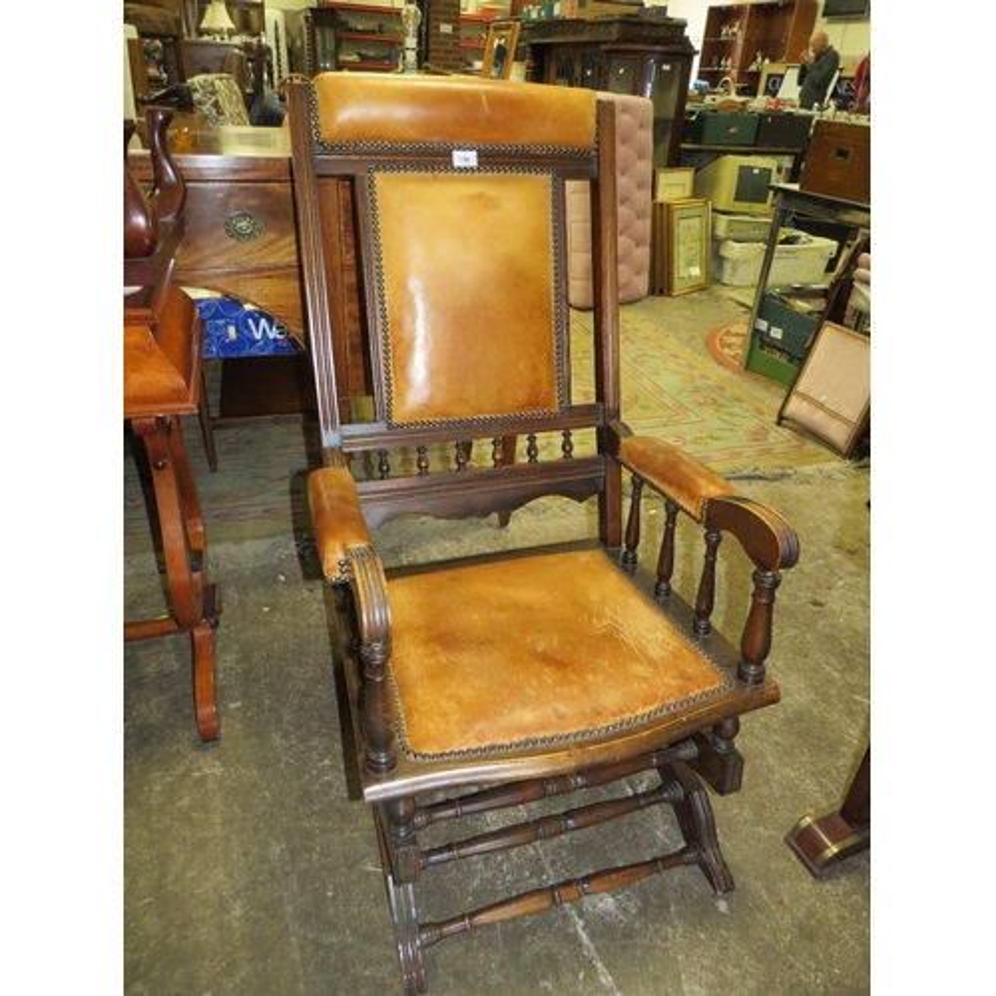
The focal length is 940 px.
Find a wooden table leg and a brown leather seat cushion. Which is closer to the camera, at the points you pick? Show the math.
Wooden table leg: pixel (184, 564), depth ≈ 165.9 cm
Brown leather seat cushion: pixel (534, 654), depth ≈ 140.8 cm
Compare the depths: 140.8 < 165.9
Closer to the camera: brown leather seat cushion
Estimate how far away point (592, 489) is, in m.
1.667
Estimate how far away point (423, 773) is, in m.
1.268
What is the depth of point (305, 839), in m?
1.610
